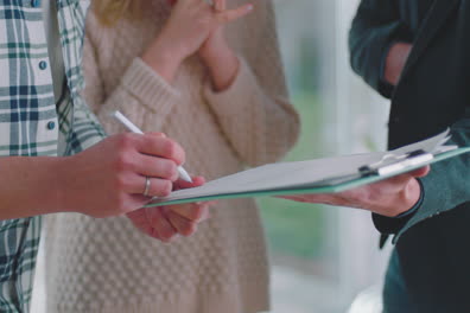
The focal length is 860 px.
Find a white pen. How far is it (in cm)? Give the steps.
Pixel: (140, 132)
Edges: (114, 112), (191, 181)
Apparent size = sqrt((191 - 114)**2 + (181 - 112)**2) = 103 px
Actual size ~ 14.2 cm
Depth = focal length * actual size / apparent size = 860 * 14.2 / 103 = 118.6 cm
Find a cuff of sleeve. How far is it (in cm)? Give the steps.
Pixel: (150, 87)
Edges: (127, 69), (172, 106)
Apparent size = sqrt((172 - 127)**2 + (106 - 69)**2) = 58 px
Actual size ~ 10.8 cm
Depth = focal length * actual size / apparent size = 860 * 10.8 / 58 = 160.1 cm
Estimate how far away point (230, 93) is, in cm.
168.2
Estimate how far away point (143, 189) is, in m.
1.11
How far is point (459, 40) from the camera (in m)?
1.39
